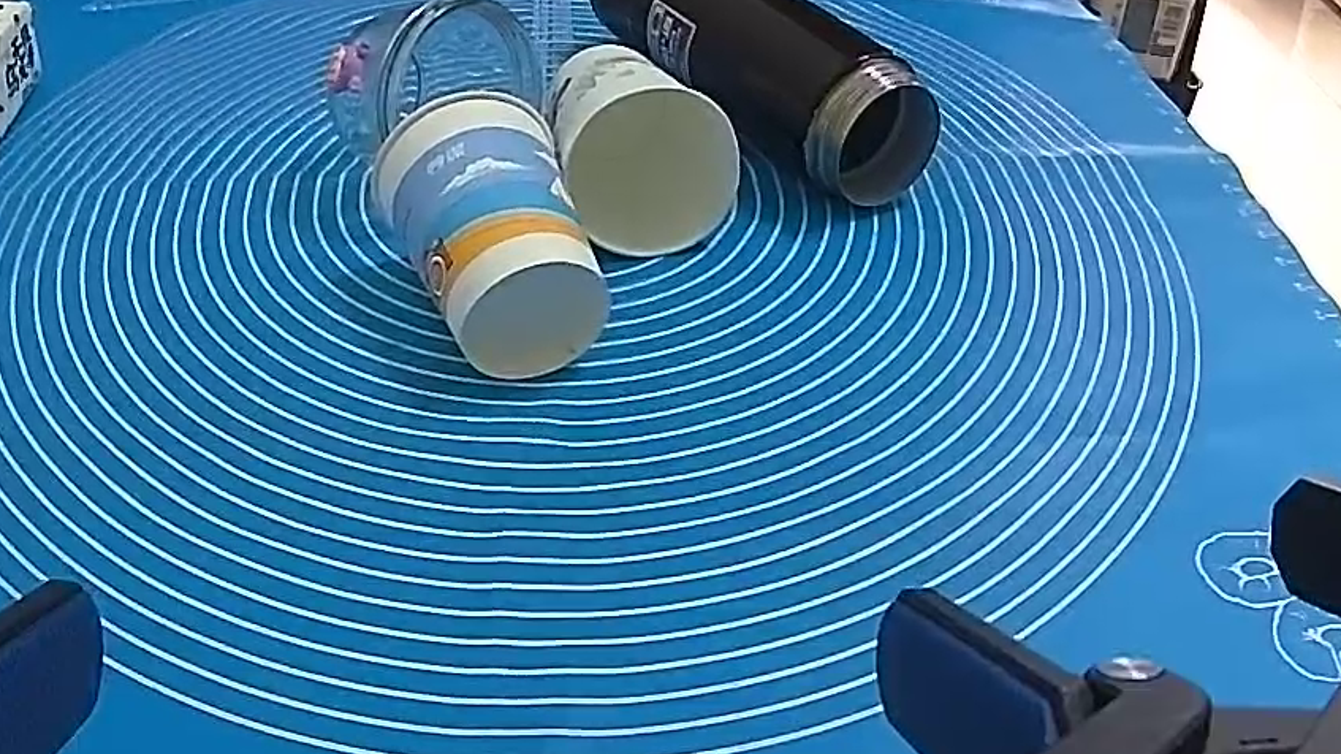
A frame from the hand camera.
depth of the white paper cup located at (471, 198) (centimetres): 38.5
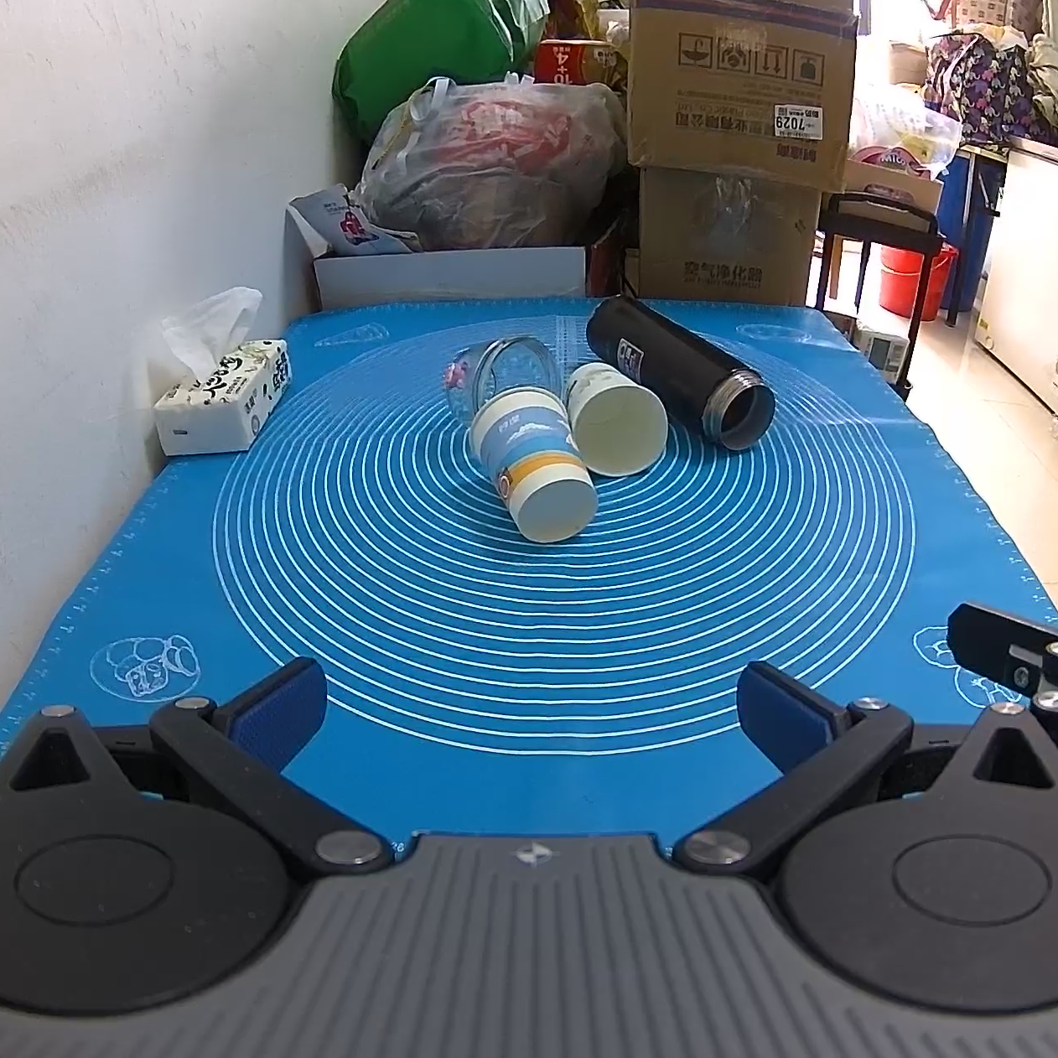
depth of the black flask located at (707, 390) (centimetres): 43.8
